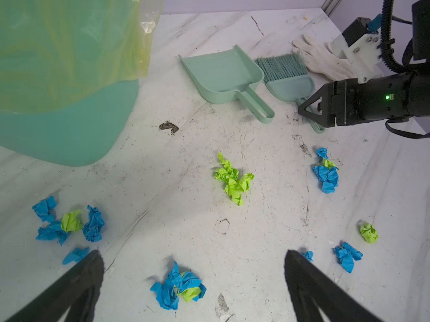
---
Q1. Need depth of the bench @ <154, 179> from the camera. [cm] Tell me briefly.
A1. The bench @ <154, 179> lies at roughly 26 centimetres from the camera.

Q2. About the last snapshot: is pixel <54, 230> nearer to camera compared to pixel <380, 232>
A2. yes

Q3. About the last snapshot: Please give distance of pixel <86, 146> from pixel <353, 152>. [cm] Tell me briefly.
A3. Taking depth into account, pixel <86, 146> and pixel <353, 152> are 47 centimetres apart.

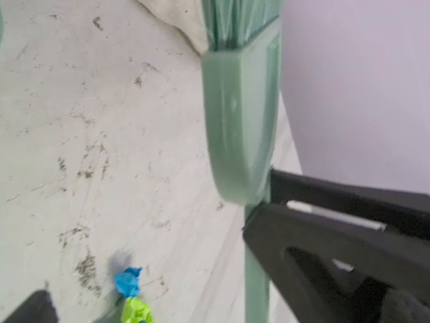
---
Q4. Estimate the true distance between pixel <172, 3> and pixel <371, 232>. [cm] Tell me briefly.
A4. Pixel <172, 3> and pixel <371, 232> sit about 29 centimetres from each other.

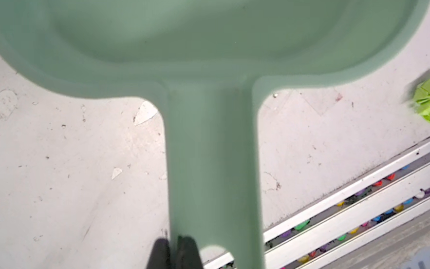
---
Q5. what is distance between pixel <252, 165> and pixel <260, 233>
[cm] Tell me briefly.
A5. In the real scene, pixel <252, 165> and pixel <260, 233> are separated by 2 centimetres, point to point.

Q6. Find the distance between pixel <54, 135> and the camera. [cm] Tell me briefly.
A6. Pixel <54, 135> is at a depth of 20 centimetres.

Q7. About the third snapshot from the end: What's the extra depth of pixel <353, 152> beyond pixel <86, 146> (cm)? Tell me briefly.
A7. How much farther pixel <353, 152> is than pixel <86, 146> from the camera: 20 centimetres.

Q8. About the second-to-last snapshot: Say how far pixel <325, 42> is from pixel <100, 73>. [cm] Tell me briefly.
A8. Pixel <325, 42> and pixel <100, 73> are 37 centimetres apart.

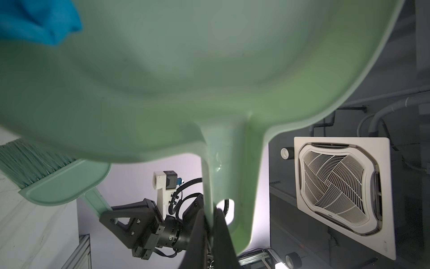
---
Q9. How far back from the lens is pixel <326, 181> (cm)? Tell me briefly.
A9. Seen from the camera, pixel <326, 181> lies at a depth of 171 centimetres.

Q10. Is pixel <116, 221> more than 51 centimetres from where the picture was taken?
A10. no

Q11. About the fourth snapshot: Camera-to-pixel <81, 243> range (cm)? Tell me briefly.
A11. Pixel <81, 243> appears at a camera distance of 61 centimetres.

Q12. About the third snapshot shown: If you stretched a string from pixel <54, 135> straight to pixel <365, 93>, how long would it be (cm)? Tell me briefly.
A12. Taking depth into account, pixel <54, 135> and pixel <365, 93> are 21 centimetres apart.

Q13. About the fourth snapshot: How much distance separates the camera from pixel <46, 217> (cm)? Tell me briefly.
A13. The estimated depth of pixel <46, 217> from the camera is 45 centimetres.

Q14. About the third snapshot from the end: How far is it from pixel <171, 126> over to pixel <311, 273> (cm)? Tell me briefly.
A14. The actual distance between pixel <171, 126> and pixel <311, 273> is close to 23 centimetres.

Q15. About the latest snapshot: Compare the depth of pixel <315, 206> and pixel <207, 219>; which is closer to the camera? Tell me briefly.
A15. Of pixel <315, 206> and pixel <207, 219>, the shallower in depth is pixel <207, 219>.

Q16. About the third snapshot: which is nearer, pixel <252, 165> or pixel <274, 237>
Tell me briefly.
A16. Between pixel <274, 237> and pixel <252, 165>, the nearer to the camera turns out to be pixel <252, 165>.

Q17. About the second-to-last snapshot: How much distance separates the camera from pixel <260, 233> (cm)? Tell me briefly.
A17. In camera coordinates, pixel <260, 233> has a depth of 10 centimetres.

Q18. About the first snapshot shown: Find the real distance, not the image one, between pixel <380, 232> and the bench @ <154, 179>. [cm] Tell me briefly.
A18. The bench @ <154, 179> lies at a distance from pixel <380, 232> of about 38 centimetres.

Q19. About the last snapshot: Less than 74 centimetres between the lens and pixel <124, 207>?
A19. yes

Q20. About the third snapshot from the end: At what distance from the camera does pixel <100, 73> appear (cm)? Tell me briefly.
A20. Seen from the camera, pixel <100, 73> lies at a depth of 30 centimetres.

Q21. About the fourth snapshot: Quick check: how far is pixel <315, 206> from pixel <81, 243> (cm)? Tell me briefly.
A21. Between pixel <315, 206> and pixel <81, 243>, the distance is 225 centimetres.

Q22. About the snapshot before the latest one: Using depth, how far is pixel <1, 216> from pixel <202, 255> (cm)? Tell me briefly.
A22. The 3D distance between pixel <1, 216> and pixel <202, 255> comes to 15 centimetres.

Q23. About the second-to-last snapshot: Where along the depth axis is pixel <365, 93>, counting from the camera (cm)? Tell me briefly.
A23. The range from the camera to pixel <365, 93> is 23 centimetres.

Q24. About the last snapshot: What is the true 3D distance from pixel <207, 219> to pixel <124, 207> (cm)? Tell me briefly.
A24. As the crow flies, pixel <207, 219> to pixel <124, 207> is 29 centimetres.

